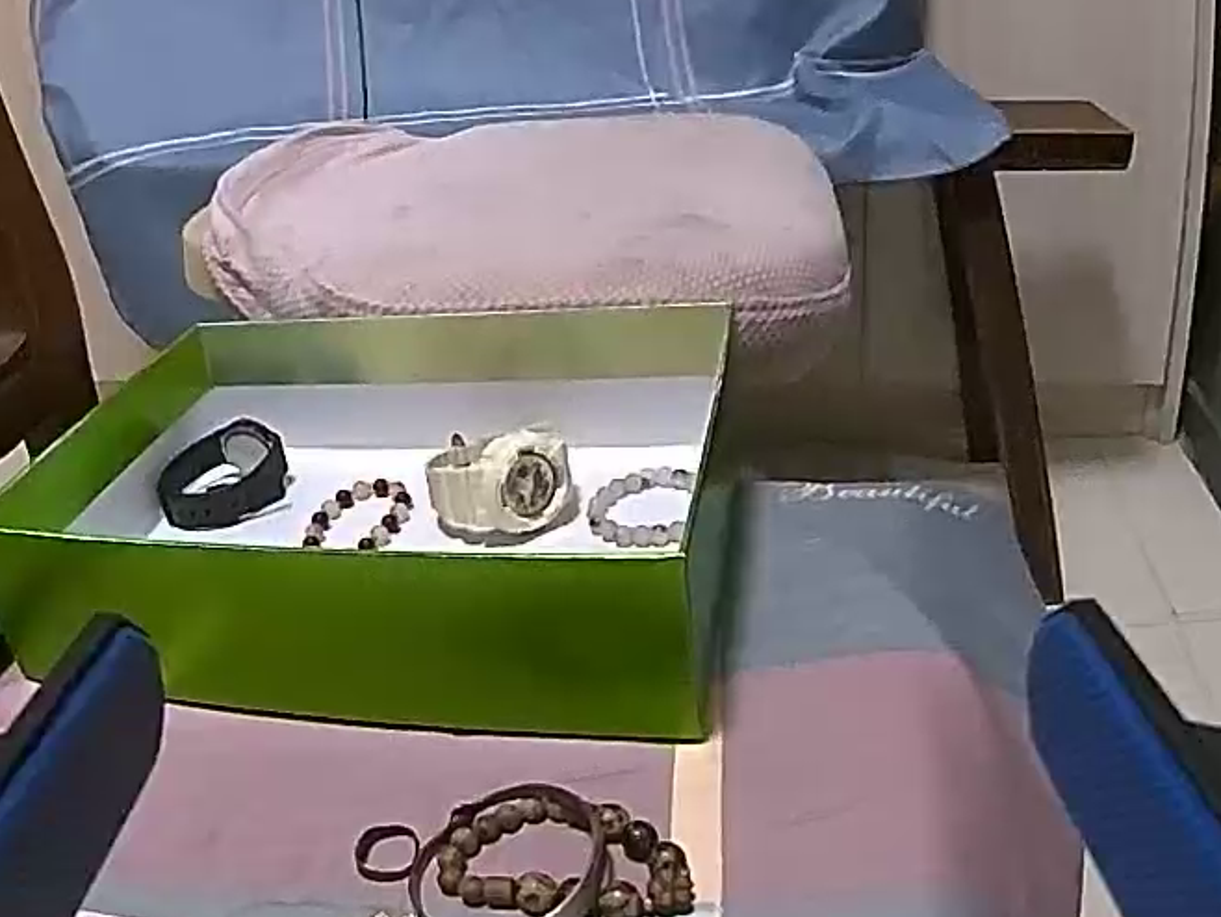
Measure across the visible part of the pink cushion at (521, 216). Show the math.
Real span ~ 39.3 cm
Edges: (201, 208), (843, 225)
Span in pixels = sqrt((843 - 201)**2 + (225 - 208)**2) = 642 px
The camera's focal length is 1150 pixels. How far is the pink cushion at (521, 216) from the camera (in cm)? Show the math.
Depth = focal length * real span / span in pixels = 1150 * 39.3 / 642 = 70.4 cm
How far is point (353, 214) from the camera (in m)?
0.683
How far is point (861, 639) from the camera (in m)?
0.383
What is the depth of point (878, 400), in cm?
135.7
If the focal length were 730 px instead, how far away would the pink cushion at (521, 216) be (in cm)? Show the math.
Depth = focal length * real span / span in pixels = 730 * 39.3 / 642 = 44.7 cm
